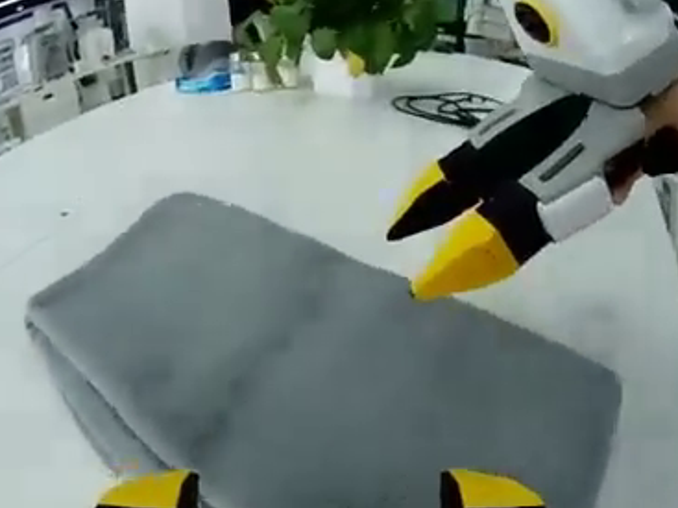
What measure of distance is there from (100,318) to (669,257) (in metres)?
0.511

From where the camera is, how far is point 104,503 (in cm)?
6.8

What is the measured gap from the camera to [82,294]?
0.727ft

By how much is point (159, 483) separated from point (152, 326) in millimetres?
136

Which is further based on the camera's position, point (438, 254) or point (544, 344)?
point (544, 344)

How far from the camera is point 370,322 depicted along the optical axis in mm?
212

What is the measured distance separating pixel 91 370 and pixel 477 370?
20.6cm

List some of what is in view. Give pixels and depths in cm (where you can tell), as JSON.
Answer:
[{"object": "leafy green plant", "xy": [346, 12], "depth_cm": 55.2}, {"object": "coiled black cable", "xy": [446, 109]}]

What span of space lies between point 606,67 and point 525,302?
0.576 feet

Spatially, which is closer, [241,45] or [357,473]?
[357,473]

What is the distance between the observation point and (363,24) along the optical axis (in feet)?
1.811

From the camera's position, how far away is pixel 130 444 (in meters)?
0.157

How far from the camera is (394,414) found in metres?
0.165

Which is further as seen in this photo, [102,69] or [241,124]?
[102,69]

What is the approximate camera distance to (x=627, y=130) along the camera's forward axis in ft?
0.405

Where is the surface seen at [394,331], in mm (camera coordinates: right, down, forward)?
(30, 41, 206)

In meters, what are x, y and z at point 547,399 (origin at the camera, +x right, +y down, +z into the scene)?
(0.103, 0.069, 0.163)

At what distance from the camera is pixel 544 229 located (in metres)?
0.148
